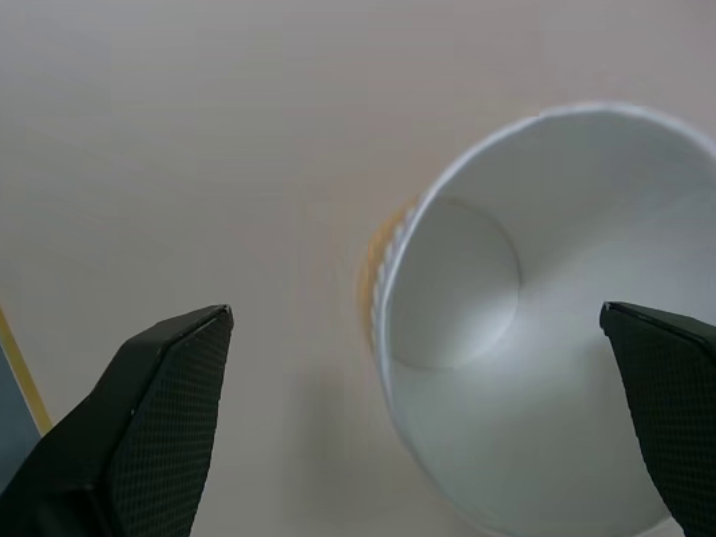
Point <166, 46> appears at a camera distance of sixteen centimetres.
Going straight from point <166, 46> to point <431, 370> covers thirteen centimetres.
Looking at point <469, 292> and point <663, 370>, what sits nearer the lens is point <663, 370>.
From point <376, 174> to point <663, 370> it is eleven centimetres.
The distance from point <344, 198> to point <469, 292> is five centimetres.
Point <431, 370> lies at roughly eighteen centimetres from the camera.
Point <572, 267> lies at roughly sixteen centimetres from the camera.
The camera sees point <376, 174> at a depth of seventeen centimetres.
